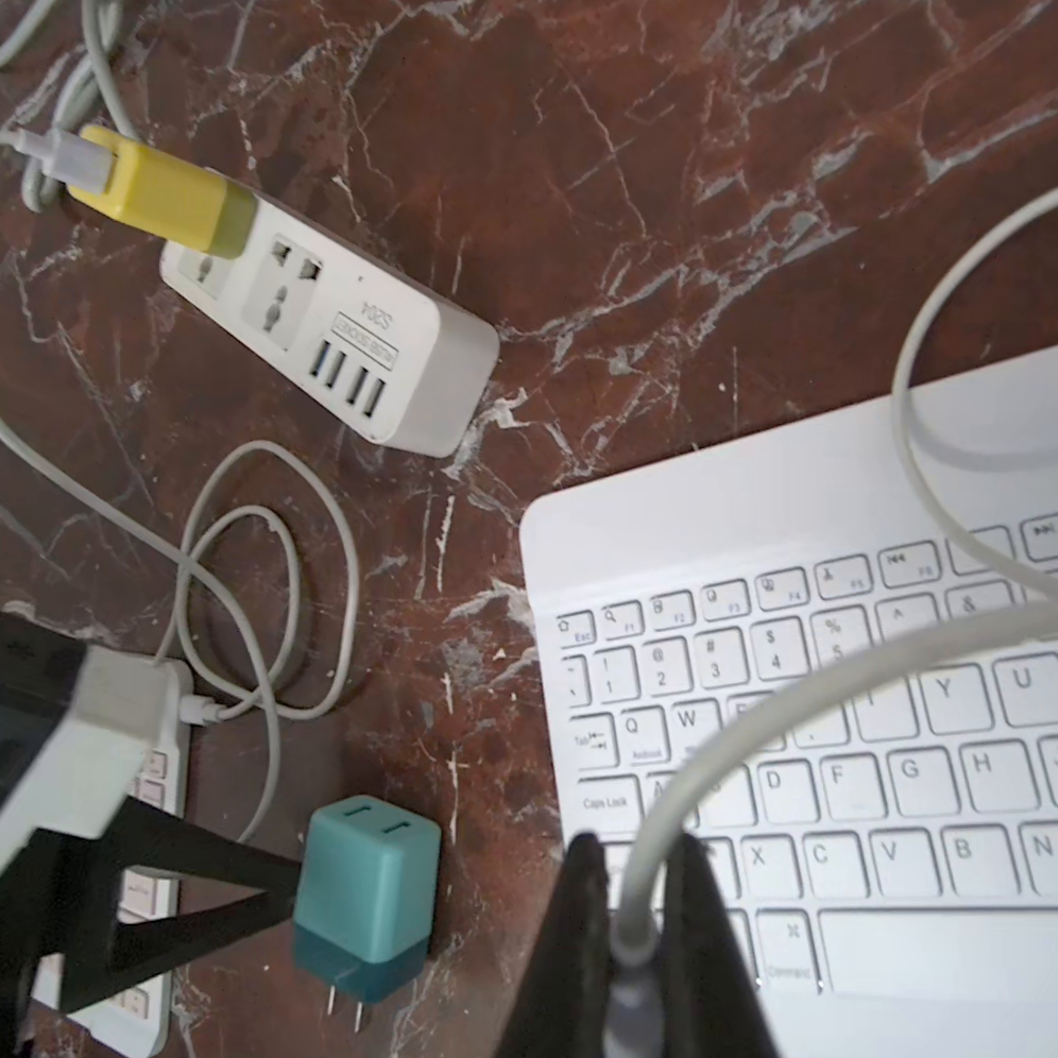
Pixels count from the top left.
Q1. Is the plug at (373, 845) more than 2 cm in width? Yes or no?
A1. Yes.

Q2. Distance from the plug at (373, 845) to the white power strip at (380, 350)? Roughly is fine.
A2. 15 cm.

